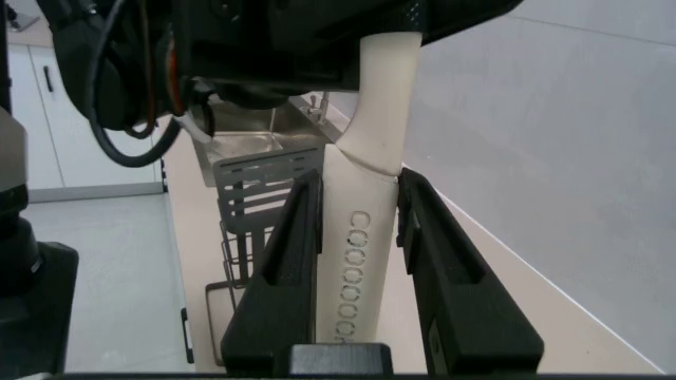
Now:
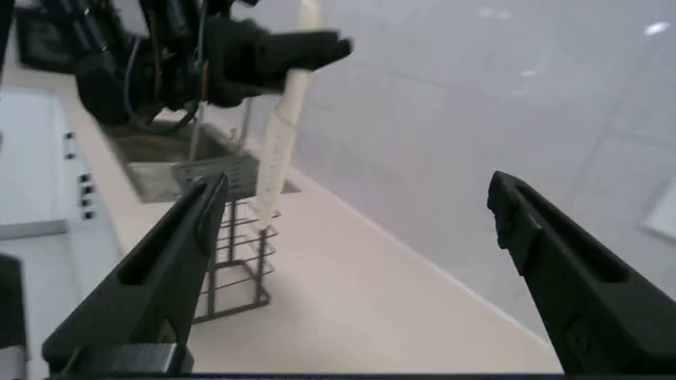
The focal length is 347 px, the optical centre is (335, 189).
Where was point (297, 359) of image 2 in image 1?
out of view
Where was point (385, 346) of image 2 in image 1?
out of view
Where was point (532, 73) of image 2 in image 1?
out of view
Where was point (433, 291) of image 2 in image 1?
[583, 334]
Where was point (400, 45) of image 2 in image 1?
out of view
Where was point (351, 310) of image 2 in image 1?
hidden
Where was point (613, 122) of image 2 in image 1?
out of view
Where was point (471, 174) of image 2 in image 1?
[672, 162]
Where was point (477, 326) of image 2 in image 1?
out of view
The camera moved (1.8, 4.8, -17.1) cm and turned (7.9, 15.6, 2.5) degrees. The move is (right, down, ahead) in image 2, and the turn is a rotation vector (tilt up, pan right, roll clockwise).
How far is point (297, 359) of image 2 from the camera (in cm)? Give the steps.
Match in image 1: out of view, so can't triangulate
Depth by eye ≈ 46.3 cm
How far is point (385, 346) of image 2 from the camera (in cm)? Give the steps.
Match in image 1: out of view, so can't triangulate
Depth by eye ≈ 51.4 cm
